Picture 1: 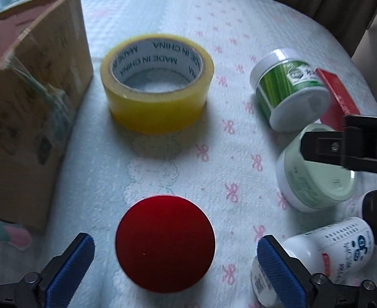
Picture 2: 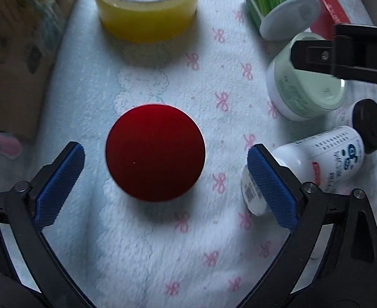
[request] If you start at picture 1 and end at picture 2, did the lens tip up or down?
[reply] Down
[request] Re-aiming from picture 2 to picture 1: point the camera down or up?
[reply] Up
